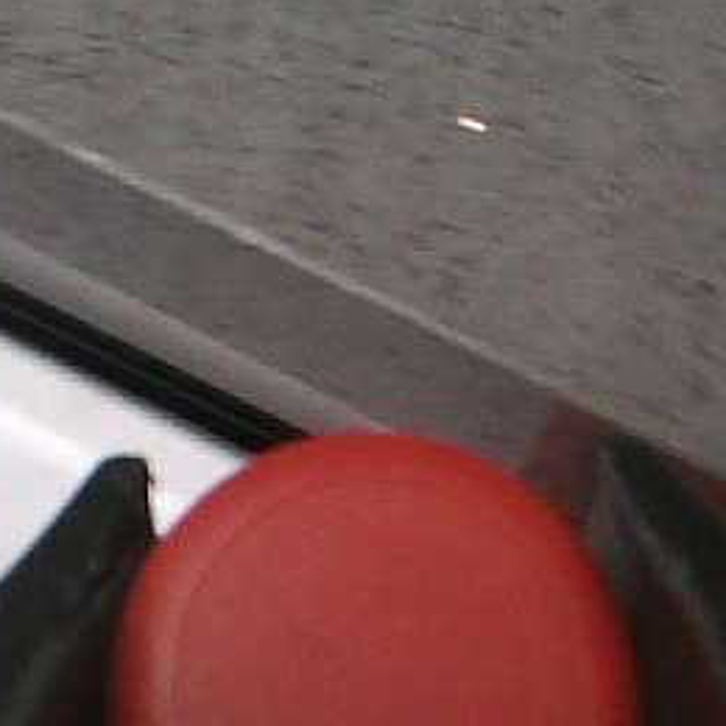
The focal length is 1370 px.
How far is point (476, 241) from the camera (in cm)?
30.7
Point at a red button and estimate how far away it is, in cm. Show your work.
Pixel: (375, 663)
Edges: (118, 657), (632, 657)
Size in pixels = 632 - 118 = 514 px
Actual size ~ 3.4 cm
Distance from the camera = focal length * actual size / size in pixels = 1370 * 3.4 / 514 = 9.1 cm
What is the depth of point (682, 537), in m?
0.095
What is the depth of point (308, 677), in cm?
8.8
